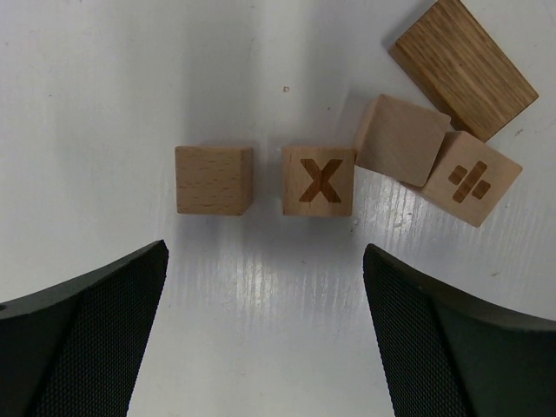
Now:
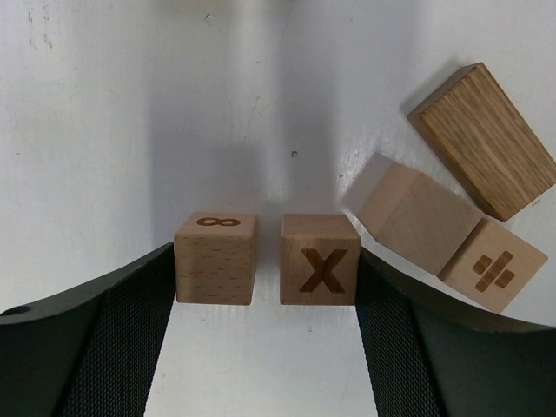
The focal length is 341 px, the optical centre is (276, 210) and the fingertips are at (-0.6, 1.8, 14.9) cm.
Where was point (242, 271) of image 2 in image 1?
[235, 181]
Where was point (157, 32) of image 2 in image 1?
out of view
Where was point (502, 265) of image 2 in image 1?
[477, 175]
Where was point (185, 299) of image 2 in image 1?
[184, 209]
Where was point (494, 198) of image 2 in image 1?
[471, 119]
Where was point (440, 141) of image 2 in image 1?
[417, 65]
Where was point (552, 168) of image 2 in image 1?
[525, 89]
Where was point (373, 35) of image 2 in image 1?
out of view
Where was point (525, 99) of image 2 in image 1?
[499, 31]
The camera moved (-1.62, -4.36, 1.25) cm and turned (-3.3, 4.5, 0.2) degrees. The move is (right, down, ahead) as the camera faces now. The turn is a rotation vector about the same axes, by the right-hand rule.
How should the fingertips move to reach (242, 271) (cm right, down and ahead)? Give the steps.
In image 1: (235, 181)
Lens distortion: small
With the camera's turn undone = (235, 181) rotated by (3.3, -4.5, -0.2) degrees = (207, 161)
Shift in y = 161 - 271 = -110 px
Pixels from centre = 161 - 210 = -49 px
Depth = (focal length × move down - pixels from centre × move ahead) / shift = (341 × (-4.36) - (-49) × 1.25) / (-110) = (-1486.76 - (-61.25)) / (-110) = -1425.51 / (-110) = 13.0 cm
Right of the camera = (x - centre x) × depth / focal length = (242 - 276) × 13.0 / 341 = -1.3 cm
Down from the camera = (y - centre y) × depth / focal length = (271 - 210) × 13.0 / 341 = 2.3 cm
Offset = (right, down, depth) - fingertips = (-1.3, 2.3, 13.0) - (-0.6, 1.8, 14.9) = (-0.7, 0.5, -1.9) cm
Between the fingers? maybe
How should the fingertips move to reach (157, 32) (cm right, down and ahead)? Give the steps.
In image 1: out of view, so can't triangulate
Estimated depth ≈ 13.5 cm
Right of the camera = (x - centre x) × depth / focal length = (157 - 276) × 13.5 / 341 = -4.7 cm
Down from the camera = (y - centre y) × depth / focal length = (32 - 210) × 13.5 / 341 = -7.0 cm
Offset = (right, down, depth) - fingertips = (-4.7, -7.0, 13.5) - (-0.6, 1.8, 14.9) = (-4.1, -8.8, -1.4) cm
Between the fingers? no
